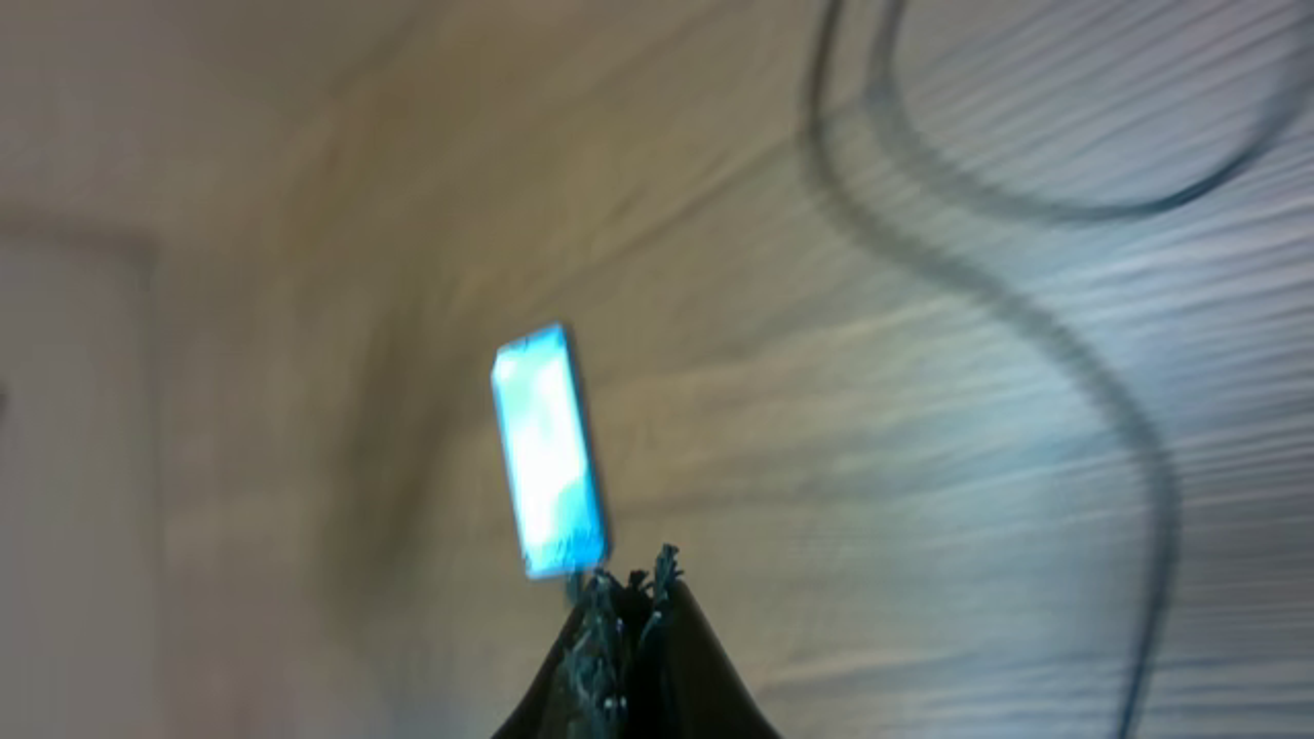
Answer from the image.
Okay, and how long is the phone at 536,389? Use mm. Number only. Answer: 165
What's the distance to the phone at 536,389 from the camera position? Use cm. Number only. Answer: 46.9
